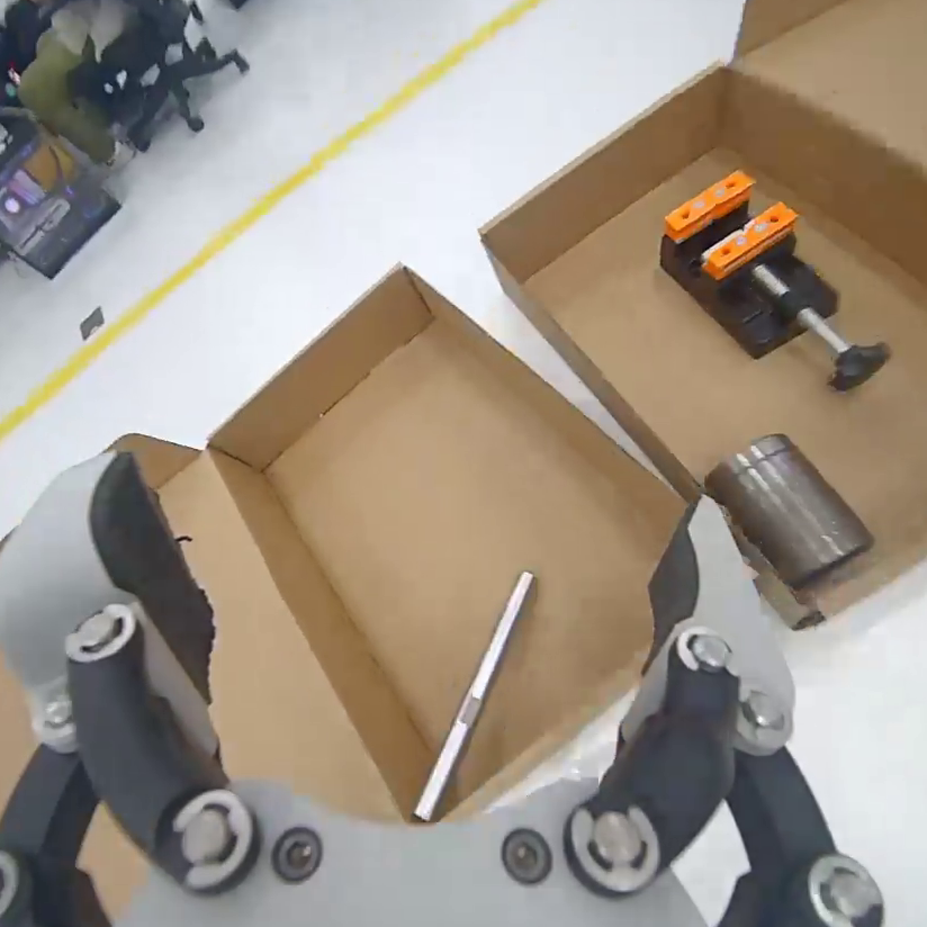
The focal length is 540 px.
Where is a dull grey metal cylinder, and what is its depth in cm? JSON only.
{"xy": [768, 485], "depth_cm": 27.4}
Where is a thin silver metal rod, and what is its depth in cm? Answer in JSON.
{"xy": [468, 712], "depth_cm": 32.3}
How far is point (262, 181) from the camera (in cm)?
200.8
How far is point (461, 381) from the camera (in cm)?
42.5
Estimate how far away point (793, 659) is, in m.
0.284
